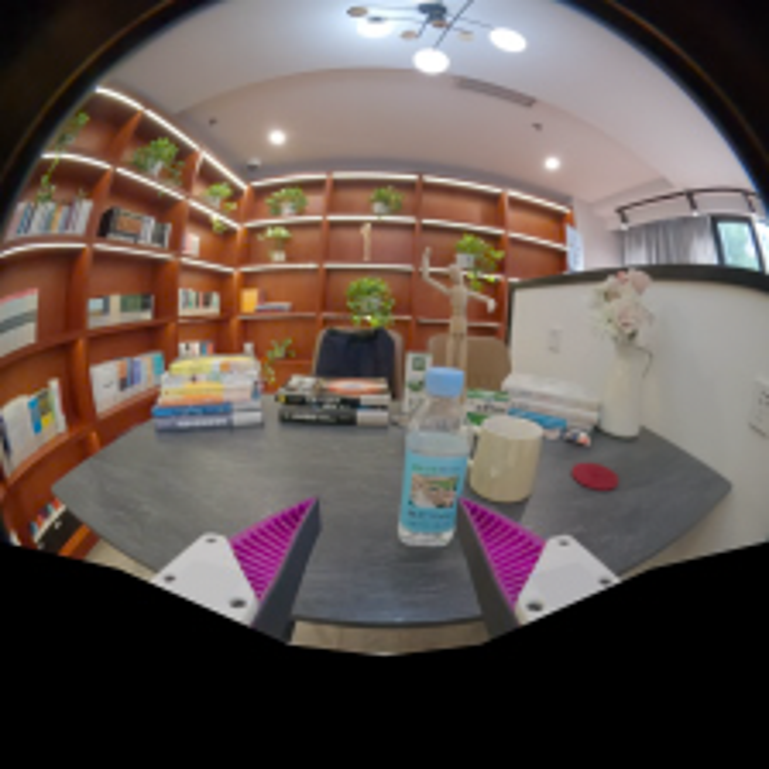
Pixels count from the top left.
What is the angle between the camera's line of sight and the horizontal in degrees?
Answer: 14 deg
